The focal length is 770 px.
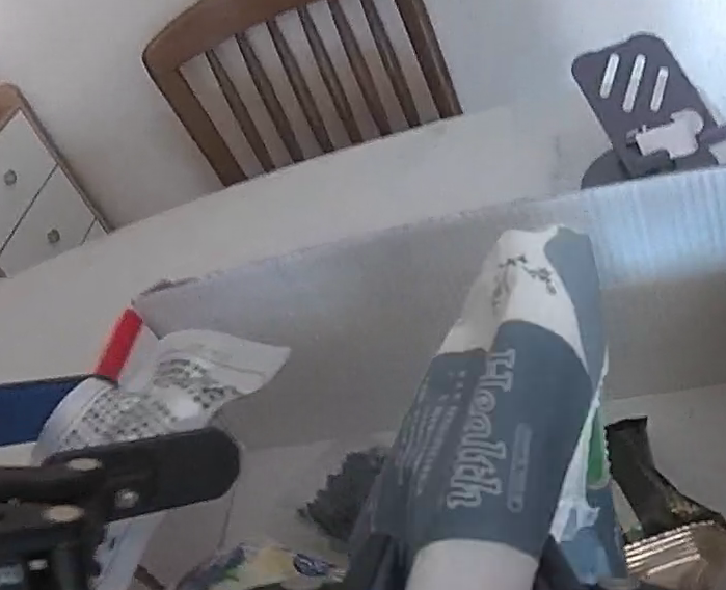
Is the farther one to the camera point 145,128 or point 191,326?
point 145,128

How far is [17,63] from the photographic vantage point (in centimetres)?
125.3

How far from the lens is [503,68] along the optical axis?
1203mm

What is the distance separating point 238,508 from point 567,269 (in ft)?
0.865

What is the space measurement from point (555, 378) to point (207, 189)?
1334mm

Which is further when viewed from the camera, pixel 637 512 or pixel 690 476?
pixel 690 476

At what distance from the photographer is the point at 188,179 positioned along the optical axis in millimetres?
1394

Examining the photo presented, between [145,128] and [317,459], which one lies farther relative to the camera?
[145,128]

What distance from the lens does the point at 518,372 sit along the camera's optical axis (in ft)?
0.434

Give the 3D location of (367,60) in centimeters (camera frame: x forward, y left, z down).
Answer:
(118.5, 0.0, -37.0)

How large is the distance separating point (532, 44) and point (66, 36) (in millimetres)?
780

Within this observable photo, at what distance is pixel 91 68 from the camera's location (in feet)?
4.126

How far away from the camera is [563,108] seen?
1.701 feet

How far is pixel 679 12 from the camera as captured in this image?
1099 millimetres

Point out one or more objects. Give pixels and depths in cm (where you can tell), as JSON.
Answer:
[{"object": "dark foil wrapper", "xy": [663, 513], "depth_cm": 23.4}, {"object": "white-and-grey packet", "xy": [512, 430], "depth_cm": 12.3}, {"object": "small yellowish packet", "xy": [263, 570]}]

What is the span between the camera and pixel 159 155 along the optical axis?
1365mm

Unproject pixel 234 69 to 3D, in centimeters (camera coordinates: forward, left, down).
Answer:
(122.2, 21.6, -37.1)

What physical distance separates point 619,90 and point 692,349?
0.525 ft
